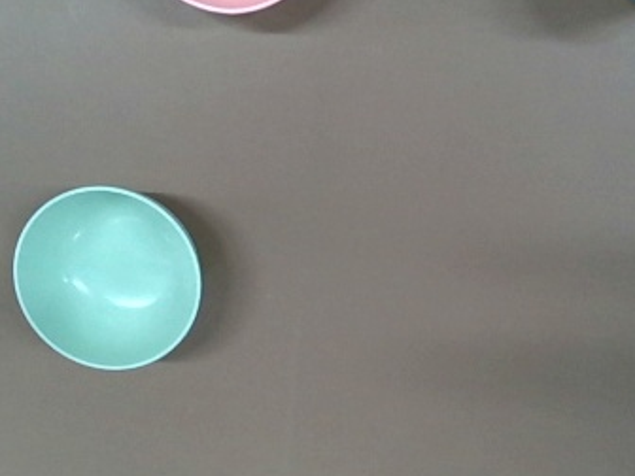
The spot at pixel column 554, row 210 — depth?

About 0.54 m.

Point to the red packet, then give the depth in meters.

Not found.

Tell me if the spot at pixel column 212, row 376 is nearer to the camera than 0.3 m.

No.

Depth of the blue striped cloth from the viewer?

Not found.

